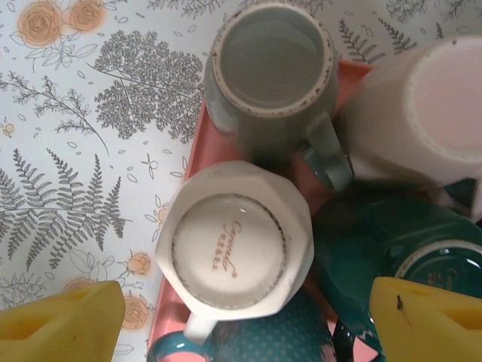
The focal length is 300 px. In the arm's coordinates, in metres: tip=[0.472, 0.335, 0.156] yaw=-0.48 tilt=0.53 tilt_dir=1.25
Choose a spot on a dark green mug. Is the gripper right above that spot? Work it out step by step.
Dark green mug: pixel (372, 237)
Spot straight below the gripper: (251, 276)
Error right in the picture ~ 0.053 m
Error up in the picture ~ 0.014 m
Picture right, in the arm's axes = (cos(yaw), sin(yaw)) = (cos(-0.48), sin(-0.48)) = (0.887, -0.462)
Picture up, in the arm's axes = (-sin(yaw), cos(yaw)) = (0.462, 0.887)
Move = error right * picture right + error up * picture up = 0.053 * (0.887, -0.462) + 0.014 * (0.462, 0.887) = (0.053, -0.012) m
Goal = tip + move = (0.472, 0.335) + (0.053, -0.012) = (0.525, 0.323) m
Length of the move = sqrt(0.053**2 + (-0.012)**2) = 0.054 m
Lined up (within 0.02 m)? 0.054 >= 0.02, so no
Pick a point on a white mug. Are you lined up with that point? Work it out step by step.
White mug: pixel (409, 127)
Spot straight below the gripper: (251, 276)
Error right in the picture ~ 0.067 m
Error up in the picture ~ 0.060 m
Picture right, in the arm's axes = (cos(yaw), sin(yaw)) = (cos(-0.48), sin(-0.48)) = (0.887, -0.462)
Picture up, in the arm's axes = (-sin(yaw), cos(yaw)) = (0.462, 0.887)
Move = error right * picture right + error up * picture up = 0.067 * (0.887, -0.462) + 0.060 * (0.462, 0.887) = (0.087, 0.022) m
Goal = tip + move = (0.472, 0.335) + (0.087, 0.022) = (0.559, 0.357) m
Length of the move = sqrt(0.087**2 + 0.022**2) = 0.090 m
Lined up (within 0.02 m)? 0.090 >= 0.02, so no
